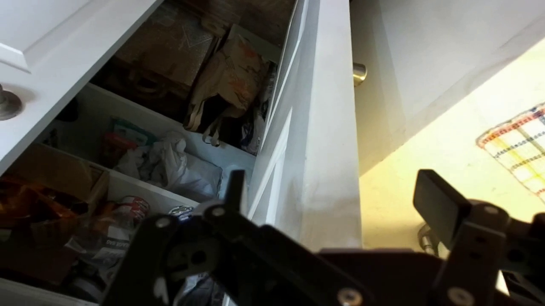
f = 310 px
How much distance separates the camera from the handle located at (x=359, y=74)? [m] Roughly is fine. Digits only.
0.39
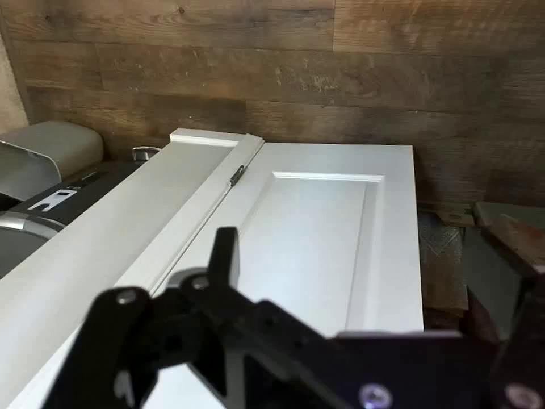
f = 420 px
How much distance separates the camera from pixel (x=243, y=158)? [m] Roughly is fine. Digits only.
1.24
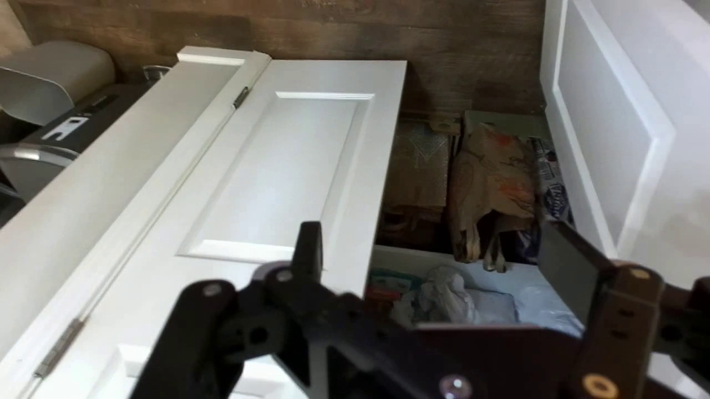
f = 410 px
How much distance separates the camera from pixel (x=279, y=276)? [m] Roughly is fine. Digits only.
0.11
